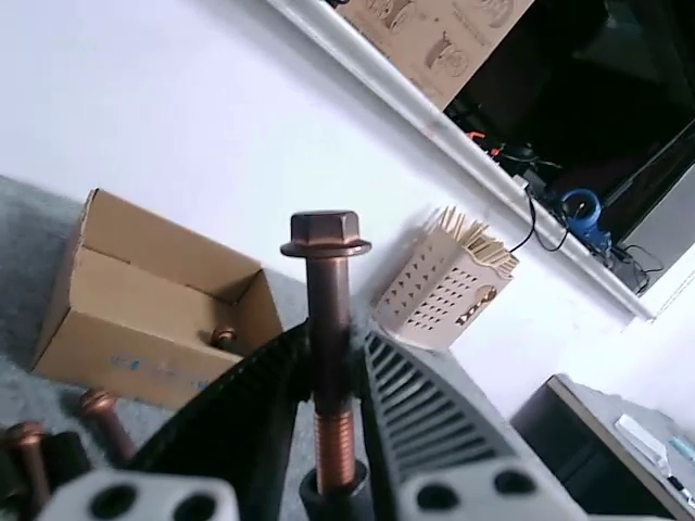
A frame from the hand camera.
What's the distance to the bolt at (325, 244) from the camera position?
11.4 cm

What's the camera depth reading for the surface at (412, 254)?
71.0 cm

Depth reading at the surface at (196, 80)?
43.5 cm

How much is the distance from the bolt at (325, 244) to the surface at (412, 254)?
60.4 cm

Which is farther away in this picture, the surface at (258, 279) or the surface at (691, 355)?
the surface at (691, 355)

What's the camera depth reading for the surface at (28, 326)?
28.0 cm

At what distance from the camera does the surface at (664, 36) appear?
117.1 cm

